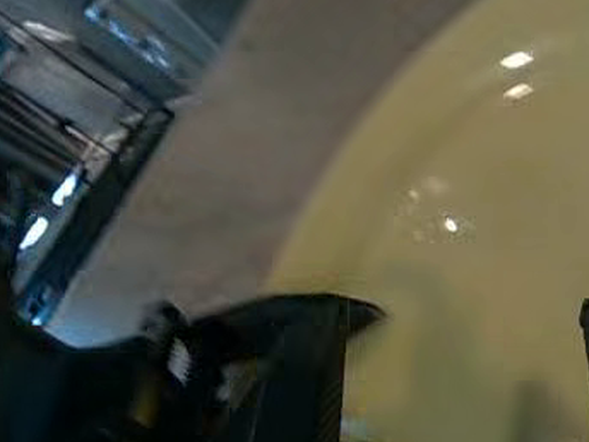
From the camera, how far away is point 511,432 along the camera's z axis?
0.149m

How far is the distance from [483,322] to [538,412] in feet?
0.114

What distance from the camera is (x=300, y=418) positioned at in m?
0.077

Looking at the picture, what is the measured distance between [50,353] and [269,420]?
0.165m

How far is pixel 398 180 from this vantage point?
0.238 meters

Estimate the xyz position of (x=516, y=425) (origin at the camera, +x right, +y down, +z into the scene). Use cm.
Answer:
(4.9, 4.6, 14.9)

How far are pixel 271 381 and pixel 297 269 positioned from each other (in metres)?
0.163

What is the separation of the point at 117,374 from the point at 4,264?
4.9cm

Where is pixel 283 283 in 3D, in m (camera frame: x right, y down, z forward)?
(-0.003, 0.022, 0.246)

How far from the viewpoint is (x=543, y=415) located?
14.4 centimetres

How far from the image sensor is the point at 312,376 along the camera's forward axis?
0.273ft

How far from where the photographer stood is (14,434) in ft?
0.685

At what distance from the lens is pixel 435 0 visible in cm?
32.0

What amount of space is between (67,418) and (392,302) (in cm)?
10.4

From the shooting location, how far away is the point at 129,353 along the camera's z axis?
0.230m

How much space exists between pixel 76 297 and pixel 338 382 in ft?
1.634

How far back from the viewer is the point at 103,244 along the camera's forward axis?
0.584 m

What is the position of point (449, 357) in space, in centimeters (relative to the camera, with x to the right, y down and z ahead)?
(4.1, 3.6, 18.0)
